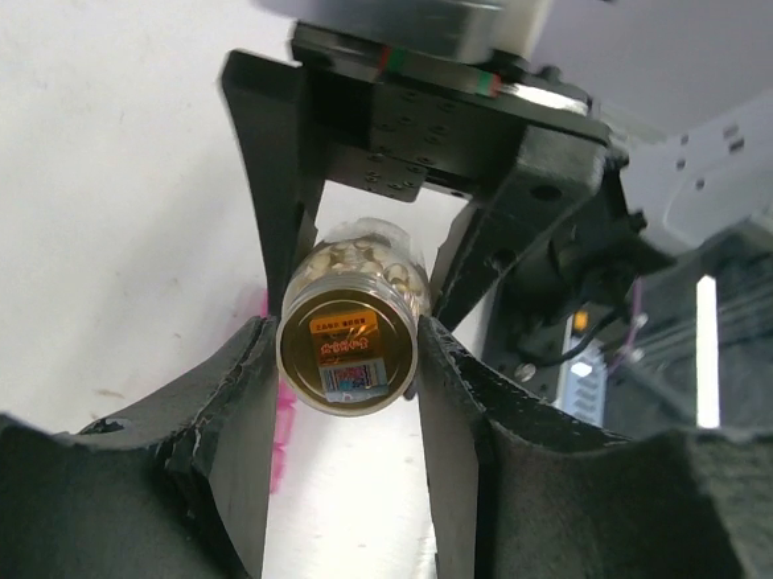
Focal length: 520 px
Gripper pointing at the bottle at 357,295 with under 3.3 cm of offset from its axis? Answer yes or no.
yes
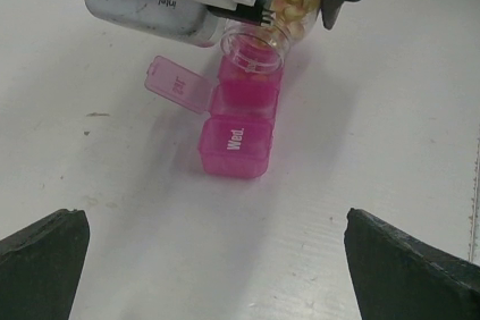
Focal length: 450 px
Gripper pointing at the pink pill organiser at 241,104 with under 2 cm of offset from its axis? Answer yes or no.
no
